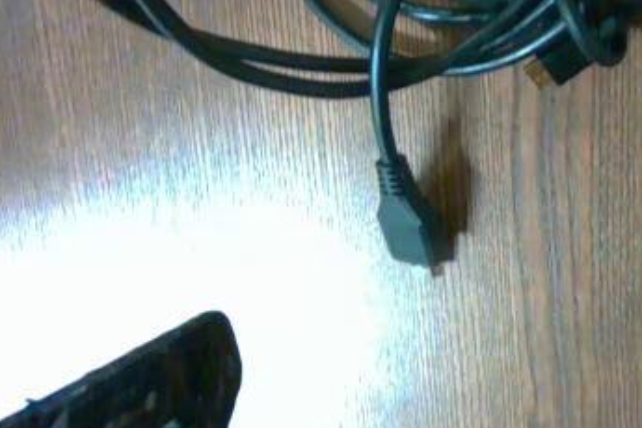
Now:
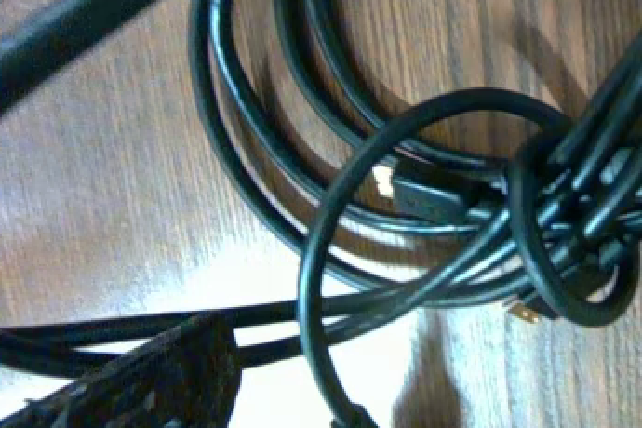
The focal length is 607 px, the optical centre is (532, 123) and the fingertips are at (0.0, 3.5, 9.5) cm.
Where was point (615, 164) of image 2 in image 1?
out of view
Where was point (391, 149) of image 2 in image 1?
out of view
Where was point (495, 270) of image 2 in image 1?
[517, 39]
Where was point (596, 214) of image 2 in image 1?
out of view
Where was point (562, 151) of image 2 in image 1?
out of view
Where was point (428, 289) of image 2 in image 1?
[466, 52]
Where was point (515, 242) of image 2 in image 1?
[544, 2]
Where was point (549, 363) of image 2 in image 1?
[547, 137]
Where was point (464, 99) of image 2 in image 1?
out of view
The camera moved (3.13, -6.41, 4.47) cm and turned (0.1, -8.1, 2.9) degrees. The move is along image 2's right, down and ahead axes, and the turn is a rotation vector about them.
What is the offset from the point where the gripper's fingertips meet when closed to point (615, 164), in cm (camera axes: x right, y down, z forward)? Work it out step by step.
Same point in image 1: out of view, so can't triangulate
Depth by eye ~ 13.6 cm
Right of the camera = (x - centre x) * depth / focal length = (615 - 532) * 13.6 / 607 = 1.9 cm
Down from the camera = (y - centre y) * depth / focal length = (164 - 123) * 13.6 / 607 = 0.9 cm
Offset = (right, down, depth) - fingertips = (1.9, 0.9, 13.6) - (0.0, 3.5, 9.5) = (1.9, -2.6, 4.1) cm
Between the fingers? no
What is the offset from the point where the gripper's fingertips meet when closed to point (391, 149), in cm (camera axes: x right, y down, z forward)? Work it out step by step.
Same point in image 1: out of view, so can't triangulate
Depth by eye ~ 16.3 cm
Right of the camera = (x - centre x) * depth / focal length = (391 - 532) * 16.3 / 607 = -3.8 cm
Down from the camera = (y - centre y) * depth / focal length = (149 - 123) * 16.3 / 607 = 0.7 cm
Offset = (right, down, depth) - fingertips = (-3.8, 0.7, 16.3) - (0.0, 3.5, 9.5) = (-3.8, -2.8, 6.8) cm
Between the fingers? no
